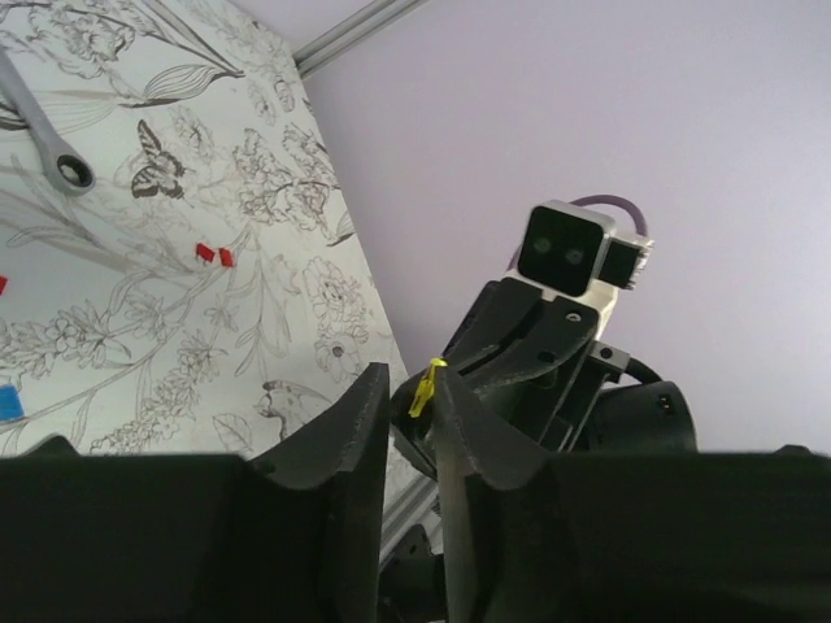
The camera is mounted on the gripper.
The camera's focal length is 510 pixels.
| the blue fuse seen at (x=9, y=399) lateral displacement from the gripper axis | 232mm to the left. |
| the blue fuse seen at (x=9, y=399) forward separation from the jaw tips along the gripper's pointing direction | 68mm. |
